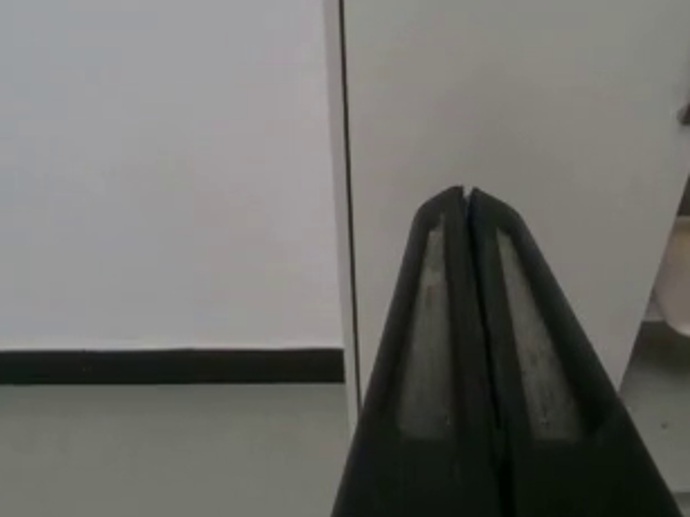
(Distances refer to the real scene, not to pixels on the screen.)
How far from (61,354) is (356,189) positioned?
2.317 feet

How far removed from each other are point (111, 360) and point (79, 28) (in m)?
0.49

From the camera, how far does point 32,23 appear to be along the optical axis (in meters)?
0.72

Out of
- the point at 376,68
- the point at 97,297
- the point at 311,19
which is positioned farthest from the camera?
the point at 97,297

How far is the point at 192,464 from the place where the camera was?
0.99 m

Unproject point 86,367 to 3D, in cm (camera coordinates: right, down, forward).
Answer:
(-35.5, 15.0, 105.6)

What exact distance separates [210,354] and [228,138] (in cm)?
35.3

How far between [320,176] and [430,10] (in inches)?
17.18

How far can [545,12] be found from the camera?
1.323 feet

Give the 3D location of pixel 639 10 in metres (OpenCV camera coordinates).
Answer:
(0.168, -0.142, 0.403)

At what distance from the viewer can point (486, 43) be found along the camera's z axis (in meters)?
0.41

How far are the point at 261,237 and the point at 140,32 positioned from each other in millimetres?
277

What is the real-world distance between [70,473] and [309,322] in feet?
1.19

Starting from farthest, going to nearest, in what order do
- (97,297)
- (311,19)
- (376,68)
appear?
(97,297), (311,19), (376,68)

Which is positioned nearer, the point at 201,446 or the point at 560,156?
the point at 560,156

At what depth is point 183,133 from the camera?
79.9cm

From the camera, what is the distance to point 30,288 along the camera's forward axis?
3.171 feet

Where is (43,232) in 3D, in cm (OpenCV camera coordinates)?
(-35.4, -3.2, 90.3)

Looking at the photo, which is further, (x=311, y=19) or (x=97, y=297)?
(x=97, y=297)

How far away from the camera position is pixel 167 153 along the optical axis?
81.7 centimetres

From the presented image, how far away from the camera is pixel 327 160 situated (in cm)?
81.3

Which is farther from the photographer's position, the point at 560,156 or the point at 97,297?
the point at 97,297

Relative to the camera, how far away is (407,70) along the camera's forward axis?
1.392 ft
